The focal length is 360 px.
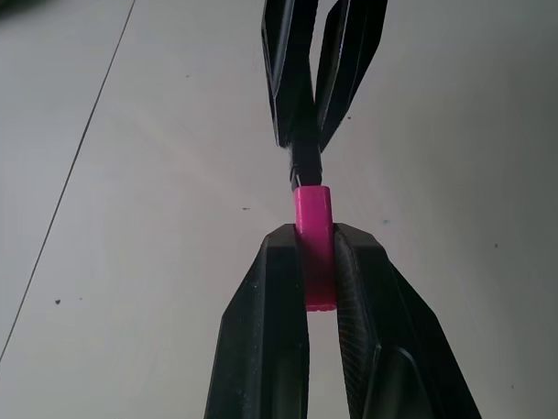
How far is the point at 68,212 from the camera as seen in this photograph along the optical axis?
22.6 centimetres

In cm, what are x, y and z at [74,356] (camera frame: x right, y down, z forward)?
(-10.3, 7.4, 18.0)

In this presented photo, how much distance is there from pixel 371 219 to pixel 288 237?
0.395ft

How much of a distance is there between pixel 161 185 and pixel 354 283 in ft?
0.597

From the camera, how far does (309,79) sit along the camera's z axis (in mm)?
113

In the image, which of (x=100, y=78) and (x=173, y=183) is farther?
(x=100, y=78)

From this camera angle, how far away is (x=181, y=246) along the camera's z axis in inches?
8.01

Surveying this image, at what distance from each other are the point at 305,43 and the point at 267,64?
0.014 m

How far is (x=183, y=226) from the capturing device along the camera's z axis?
21.0 centimetres

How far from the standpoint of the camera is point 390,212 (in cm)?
19.6

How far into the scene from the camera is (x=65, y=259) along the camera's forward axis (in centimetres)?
20.9

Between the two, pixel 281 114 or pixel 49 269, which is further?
pixel 49 269

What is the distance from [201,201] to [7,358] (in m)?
0.128

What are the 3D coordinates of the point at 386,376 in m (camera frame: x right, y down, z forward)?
(0.018, 0.028, 0.061)

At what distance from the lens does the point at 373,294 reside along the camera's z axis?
0.067 m

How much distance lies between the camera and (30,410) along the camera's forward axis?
0.559 ft

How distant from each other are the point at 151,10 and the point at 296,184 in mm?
306

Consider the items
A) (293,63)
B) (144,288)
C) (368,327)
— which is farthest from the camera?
(144,288)

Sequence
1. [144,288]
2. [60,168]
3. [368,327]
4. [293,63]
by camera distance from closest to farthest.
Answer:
[368,327]
[293,63]
[144,288]
[60,168]

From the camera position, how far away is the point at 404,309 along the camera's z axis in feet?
0.215

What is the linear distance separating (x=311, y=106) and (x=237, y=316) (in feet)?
0.242

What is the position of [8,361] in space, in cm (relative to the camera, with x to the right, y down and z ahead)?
(-13.9, 7.8, 18.3)

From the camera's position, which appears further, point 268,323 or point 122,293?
point 122,293
